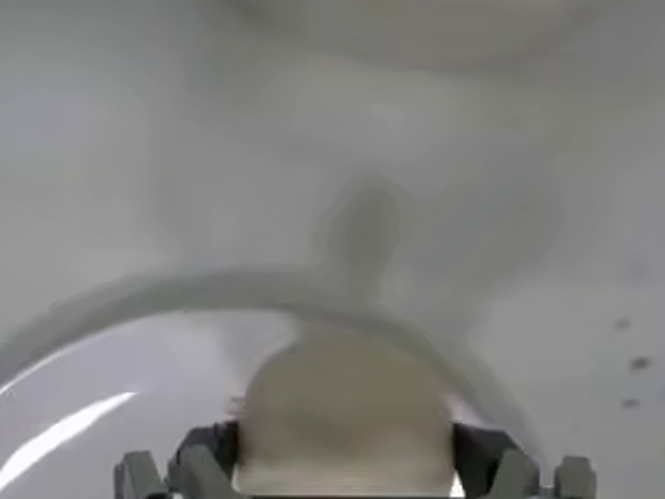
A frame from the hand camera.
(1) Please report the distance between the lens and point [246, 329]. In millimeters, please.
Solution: Depth: 289 mm.
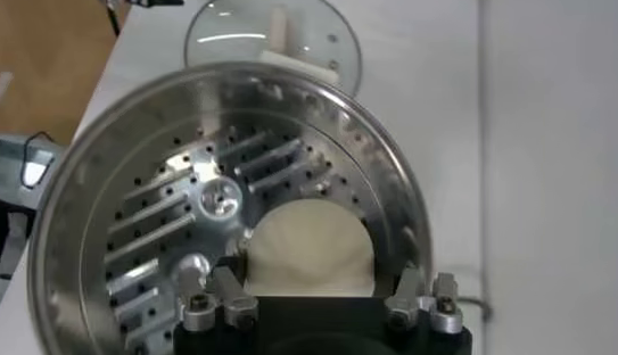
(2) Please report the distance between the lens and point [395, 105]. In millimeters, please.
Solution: Depth: 605 mm.
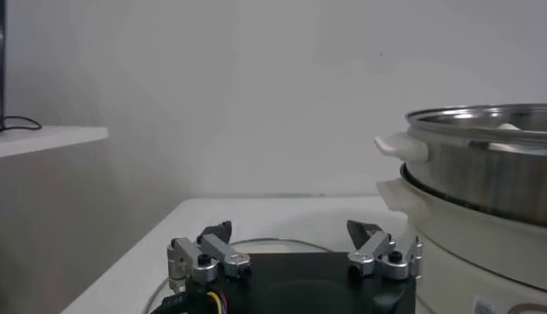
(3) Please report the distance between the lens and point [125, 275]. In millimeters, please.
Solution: Depth: 430 mm.
